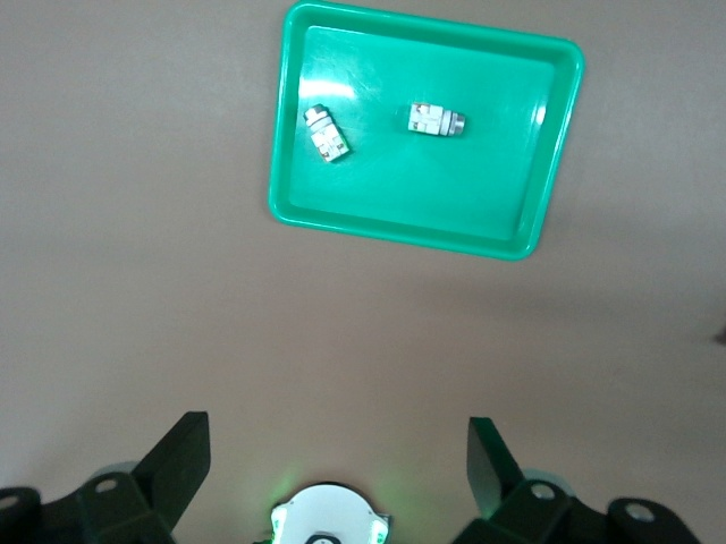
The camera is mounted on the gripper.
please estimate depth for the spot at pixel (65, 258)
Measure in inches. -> 23.8 in
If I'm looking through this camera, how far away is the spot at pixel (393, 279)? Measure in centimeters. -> 59.2 cm
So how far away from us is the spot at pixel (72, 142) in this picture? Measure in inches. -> 22.0 in
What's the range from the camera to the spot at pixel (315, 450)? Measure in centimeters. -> 68.1 cm
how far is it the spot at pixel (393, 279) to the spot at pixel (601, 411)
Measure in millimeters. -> 367 mm
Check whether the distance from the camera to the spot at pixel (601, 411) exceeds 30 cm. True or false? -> True
